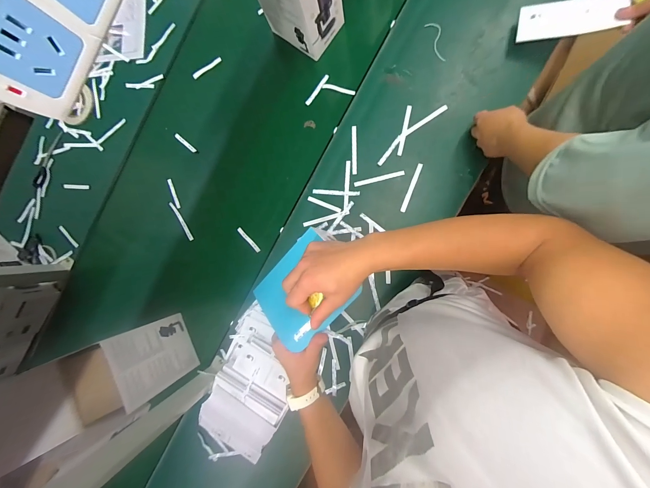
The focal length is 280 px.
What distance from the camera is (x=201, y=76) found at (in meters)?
0.741

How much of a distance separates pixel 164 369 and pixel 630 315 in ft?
2.598

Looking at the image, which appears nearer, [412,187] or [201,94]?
[412,187]

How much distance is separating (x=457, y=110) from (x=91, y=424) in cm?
105.5

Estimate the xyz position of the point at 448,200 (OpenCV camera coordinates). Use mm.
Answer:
(290, -101, 644)

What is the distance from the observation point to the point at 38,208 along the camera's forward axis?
0.833 meters

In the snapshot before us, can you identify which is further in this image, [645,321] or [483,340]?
[483,340]

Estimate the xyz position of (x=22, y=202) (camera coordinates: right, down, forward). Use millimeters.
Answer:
(-872, -119, 796)

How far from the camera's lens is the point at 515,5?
0.613 m

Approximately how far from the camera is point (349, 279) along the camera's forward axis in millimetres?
351

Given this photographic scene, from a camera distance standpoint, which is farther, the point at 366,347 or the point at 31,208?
the point at 31,208

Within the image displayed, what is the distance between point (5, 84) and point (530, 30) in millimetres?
817

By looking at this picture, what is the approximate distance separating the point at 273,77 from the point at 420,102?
354 mm

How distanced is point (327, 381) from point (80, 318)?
88.7 centimetres

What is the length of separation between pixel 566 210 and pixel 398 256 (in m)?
0.189

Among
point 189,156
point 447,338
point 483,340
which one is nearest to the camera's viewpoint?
point 483,340

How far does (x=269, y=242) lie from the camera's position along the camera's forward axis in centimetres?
71.7

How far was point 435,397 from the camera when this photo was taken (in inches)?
10.30

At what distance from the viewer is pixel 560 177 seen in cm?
30.7

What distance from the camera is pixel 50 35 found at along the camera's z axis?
0.437 feet

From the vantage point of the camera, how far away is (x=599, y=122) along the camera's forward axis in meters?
0.373

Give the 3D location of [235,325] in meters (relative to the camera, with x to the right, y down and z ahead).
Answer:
(-0.236, 0.214, 0.726)

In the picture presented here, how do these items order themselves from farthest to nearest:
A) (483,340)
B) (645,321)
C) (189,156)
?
(189,156), (483,340), (645,321)
